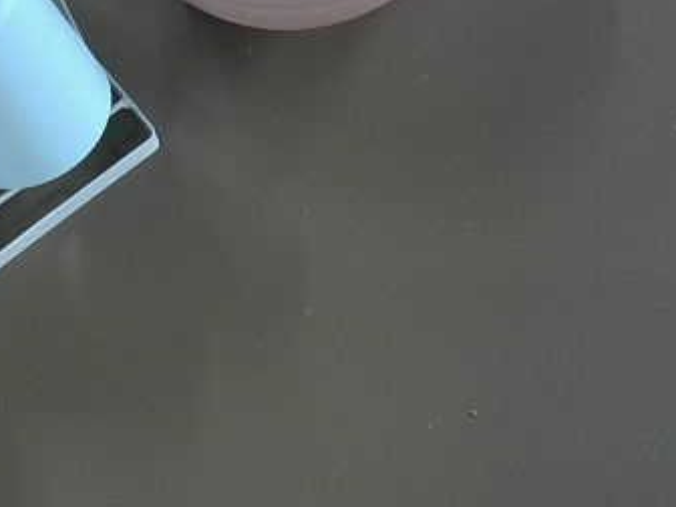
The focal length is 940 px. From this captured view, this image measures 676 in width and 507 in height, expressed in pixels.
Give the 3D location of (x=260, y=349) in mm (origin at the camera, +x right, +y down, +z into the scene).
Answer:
(-33, 41, 402)

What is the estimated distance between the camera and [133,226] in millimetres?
411

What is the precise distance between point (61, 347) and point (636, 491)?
0.249m

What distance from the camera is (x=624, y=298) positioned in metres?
0.412

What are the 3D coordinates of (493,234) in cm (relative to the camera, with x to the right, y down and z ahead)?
(6.7, -0.8, 41.5)

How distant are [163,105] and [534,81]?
166 millimetres

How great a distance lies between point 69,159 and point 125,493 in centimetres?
15.0

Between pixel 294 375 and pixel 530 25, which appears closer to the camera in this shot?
pixel 294 375

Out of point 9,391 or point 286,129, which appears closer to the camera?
point 9,391

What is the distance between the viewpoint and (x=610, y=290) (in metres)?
0.412

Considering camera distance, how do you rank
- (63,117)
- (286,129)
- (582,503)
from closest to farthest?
(63,117), (582,503), (286,129)

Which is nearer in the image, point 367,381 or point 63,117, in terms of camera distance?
point 63,117

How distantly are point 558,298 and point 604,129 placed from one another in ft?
0.257

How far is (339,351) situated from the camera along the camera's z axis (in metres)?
0.403

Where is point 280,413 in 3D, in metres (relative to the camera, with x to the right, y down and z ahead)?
(-0.024, 0.068, 0.396)

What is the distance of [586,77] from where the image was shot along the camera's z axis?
43.2 cm

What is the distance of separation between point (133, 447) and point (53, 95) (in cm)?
15.9

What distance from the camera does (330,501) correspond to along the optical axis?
0.390 meters

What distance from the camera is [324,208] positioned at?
0.415 metres

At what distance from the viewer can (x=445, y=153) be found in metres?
0.422

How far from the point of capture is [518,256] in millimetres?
414

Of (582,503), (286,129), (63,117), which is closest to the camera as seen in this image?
(63,117)

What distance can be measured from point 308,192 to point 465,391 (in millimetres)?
109
